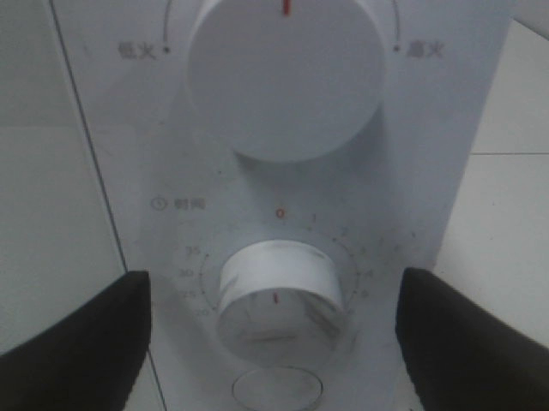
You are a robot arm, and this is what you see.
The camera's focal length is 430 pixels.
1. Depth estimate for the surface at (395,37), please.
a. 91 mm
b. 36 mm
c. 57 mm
a
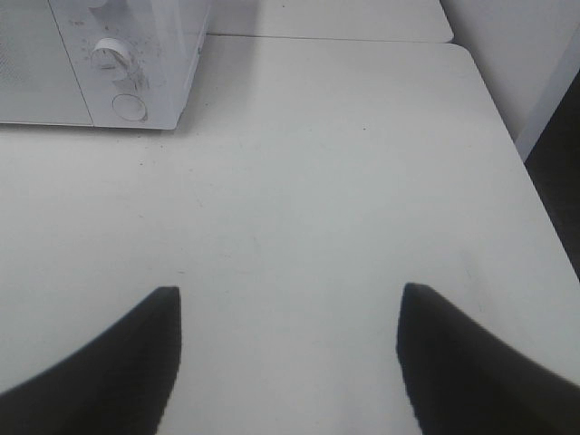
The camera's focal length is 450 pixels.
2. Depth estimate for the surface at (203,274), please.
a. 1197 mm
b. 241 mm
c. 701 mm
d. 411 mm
d
